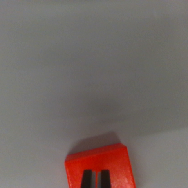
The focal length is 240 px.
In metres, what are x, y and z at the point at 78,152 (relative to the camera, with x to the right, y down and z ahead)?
(-0.012, 0.044, 0.183)

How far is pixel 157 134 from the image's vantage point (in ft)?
0.617

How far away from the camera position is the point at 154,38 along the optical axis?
0.627 feet

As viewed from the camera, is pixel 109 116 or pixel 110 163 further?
pixel 109 116

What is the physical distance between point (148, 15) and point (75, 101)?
3.52 inches

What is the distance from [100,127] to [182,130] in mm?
66

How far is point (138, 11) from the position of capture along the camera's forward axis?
0.627 ft

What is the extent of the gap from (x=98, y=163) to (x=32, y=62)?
89mm

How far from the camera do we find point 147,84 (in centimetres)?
18.9

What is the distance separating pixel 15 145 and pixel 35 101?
0.036 meters

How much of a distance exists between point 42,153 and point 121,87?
0.078 m

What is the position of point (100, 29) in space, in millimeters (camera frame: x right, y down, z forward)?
(5, -50, 188)

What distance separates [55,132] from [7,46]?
7.3 centimetres

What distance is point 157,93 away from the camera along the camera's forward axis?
0.621 feet

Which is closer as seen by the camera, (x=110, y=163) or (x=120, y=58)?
(x=110, y=163)

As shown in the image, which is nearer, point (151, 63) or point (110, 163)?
point (110, 163)

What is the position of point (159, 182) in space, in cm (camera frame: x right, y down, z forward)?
(5.1, 6.9, 18.6)

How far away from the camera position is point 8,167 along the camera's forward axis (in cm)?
17.8

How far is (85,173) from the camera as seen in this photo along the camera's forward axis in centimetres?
14.0

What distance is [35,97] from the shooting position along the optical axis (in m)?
0.182

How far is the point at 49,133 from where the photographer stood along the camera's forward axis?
18.1cm
